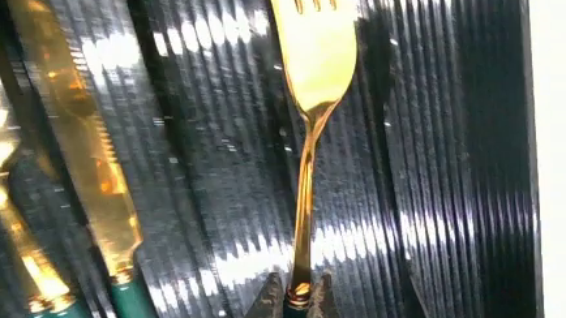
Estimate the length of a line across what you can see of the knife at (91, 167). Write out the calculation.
True size ≈ 1.7 cm
Edge pixels: (71, 175), (116, 159)
Apparent size = √((116 − 71)² + (175 − 159)²) = 48 px
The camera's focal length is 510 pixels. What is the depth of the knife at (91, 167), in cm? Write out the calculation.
Depth = focal length × true size ÷ apparent size = 510 × 1.7 ÷ 48 = 18.1 cm
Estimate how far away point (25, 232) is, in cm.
18.8
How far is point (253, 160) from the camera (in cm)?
21.0
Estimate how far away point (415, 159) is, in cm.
22.8
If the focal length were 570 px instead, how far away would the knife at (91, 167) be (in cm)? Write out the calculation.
Depth = focal length × true size ÷ apparent size = 570 × 1.7 ÷ 48 = 20.2 cm
